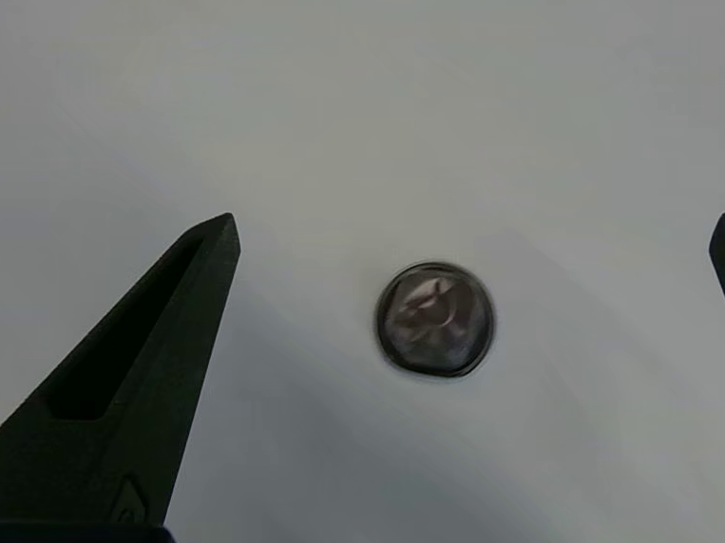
1. What's the depth to point (x=4, y=80)? (in centimetres)
~22.1 cm.
2. Depth reading at point (x=257, y=483)? (in centimetres)
~17.7 cm.
3. How far back from the lens is point (x=651, y=317)? (in centimetres)
~17.9 cm.
4. Nearer to camera: point (x=286, y=107), or point (x=377, y=466)?
Point (x=377, y=466).
5. How far from point (x=651, y=317) is point (x=92, y=319)? (in centimetres)
~17.0 cm.
6. If I'm looking through this camera, how far away is point (x=101, y=200)? (in centimetres)
~20.5 cm.
7. Guess how far point (x=92, y=319) is from the lens. (in centimetres)
~19.5 cm.
8. Distance, point (x=4, y=80) to point (x=101, y=200)? (in centimetres)
~6.1 cm.
